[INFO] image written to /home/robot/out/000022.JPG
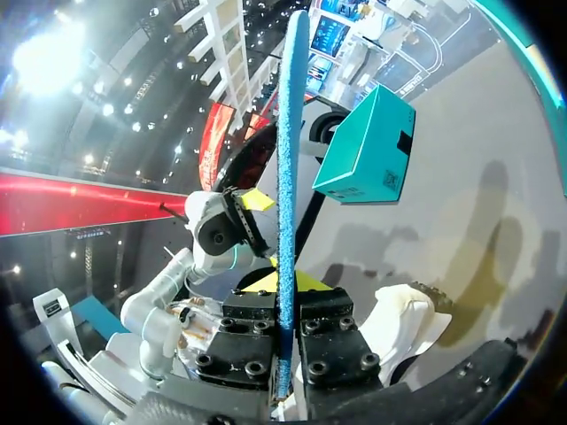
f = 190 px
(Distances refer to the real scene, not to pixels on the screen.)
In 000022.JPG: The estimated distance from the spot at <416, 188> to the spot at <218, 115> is seven hundred twenty-four centimetres.
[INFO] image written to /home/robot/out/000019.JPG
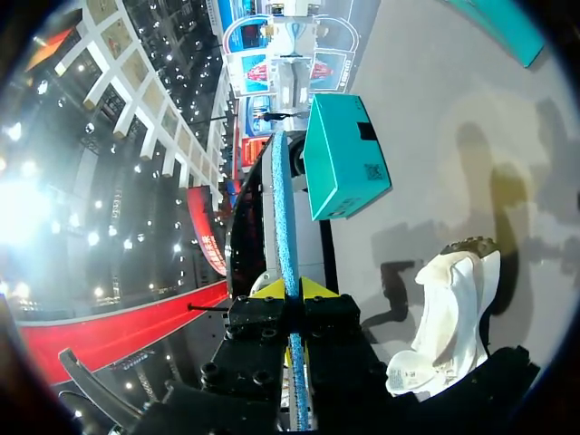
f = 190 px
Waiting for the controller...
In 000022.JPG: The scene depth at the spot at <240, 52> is five hundred thirty-nine centimetres.
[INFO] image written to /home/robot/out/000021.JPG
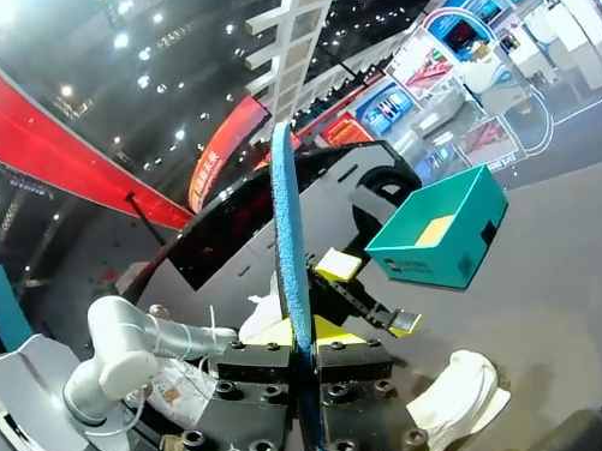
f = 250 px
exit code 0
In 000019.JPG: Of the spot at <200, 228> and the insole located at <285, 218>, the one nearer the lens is the insole located at <285, 218>.
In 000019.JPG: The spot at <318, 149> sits seventy-seven centimetres from the camera.
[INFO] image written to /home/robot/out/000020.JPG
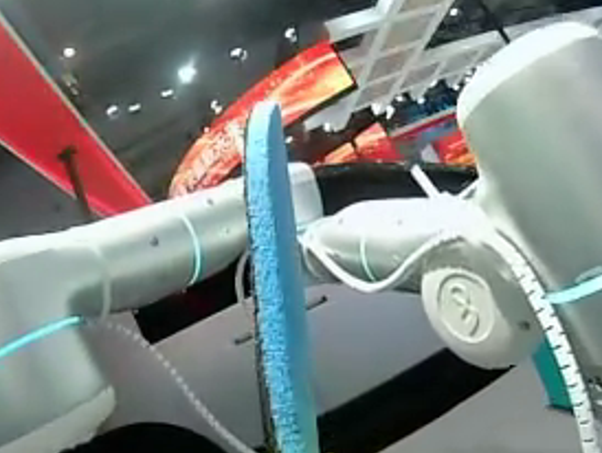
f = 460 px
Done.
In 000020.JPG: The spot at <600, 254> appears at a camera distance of sixteen centimetres.
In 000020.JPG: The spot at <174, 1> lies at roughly five hundred sixty-one centimetres from the camera.
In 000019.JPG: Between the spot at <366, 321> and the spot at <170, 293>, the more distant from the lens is the spot at <170, 293>.
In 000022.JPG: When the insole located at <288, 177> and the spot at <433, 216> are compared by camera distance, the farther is the spot at <433, 216>.
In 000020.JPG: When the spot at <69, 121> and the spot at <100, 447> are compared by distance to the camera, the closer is the spot at <100, 447>.
